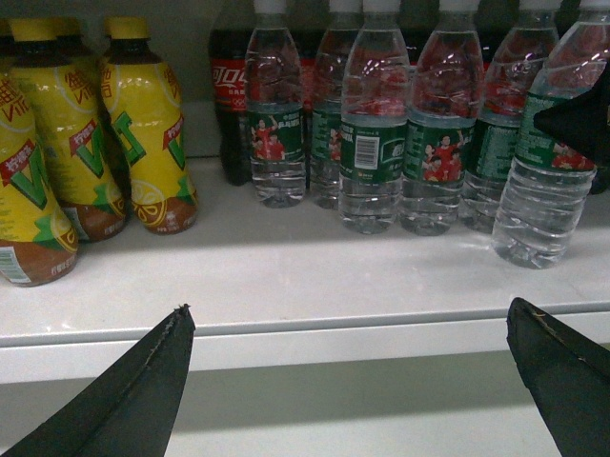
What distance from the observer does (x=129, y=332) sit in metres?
0.288

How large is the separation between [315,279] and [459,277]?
0.130m

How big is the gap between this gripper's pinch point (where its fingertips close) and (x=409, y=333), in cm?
21.3

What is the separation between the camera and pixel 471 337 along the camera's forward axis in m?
0.302

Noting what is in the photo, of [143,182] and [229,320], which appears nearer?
[229,320]

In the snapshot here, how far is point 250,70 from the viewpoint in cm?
38.7

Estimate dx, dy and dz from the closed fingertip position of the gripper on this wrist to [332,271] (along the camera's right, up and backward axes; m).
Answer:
(0.008, -0.007, -0.249)

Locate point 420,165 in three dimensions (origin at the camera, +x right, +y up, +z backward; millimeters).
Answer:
(102, 71, -362)

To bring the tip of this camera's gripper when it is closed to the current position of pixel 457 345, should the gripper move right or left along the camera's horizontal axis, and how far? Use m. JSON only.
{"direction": "right", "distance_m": 0.106}

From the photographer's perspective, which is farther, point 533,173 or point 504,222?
point 504,222

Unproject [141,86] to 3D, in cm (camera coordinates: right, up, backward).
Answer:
(-14.8, 13.2, -32.4)

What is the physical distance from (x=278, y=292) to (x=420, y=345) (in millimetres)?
123

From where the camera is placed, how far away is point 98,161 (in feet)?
1.191

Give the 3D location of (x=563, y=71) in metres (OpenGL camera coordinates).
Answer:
(0.181, 0.122, -0.272)

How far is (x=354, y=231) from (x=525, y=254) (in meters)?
0.164

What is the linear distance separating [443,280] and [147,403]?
0.300 m

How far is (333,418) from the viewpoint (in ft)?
1.616

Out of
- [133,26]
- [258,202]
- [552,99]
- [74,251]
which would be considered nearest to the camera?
[552,99]

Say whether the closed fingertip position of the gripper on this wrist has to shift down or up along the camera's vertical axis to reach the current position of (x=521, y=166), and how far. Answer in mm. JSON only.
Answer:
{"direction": "up", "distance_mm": 84}

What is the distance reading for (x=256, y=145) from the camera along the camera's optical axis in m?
0.422

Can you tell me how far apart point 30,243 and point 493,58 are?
0.431 m

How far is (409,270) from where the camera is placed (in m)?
0.349

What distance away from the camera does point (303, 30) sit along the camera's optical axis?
407 mm

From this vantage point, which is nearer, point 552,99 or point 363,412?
point 552,99

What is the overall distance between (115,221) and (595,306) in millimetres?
453

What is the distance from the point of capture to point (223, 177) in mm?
535

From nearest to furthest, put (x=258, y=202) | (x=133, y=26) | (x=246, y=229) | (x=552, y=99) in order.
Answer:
(x=552, y=99)
(x=133, y=26)
(x=246, y=229)
(x=258, y=202)
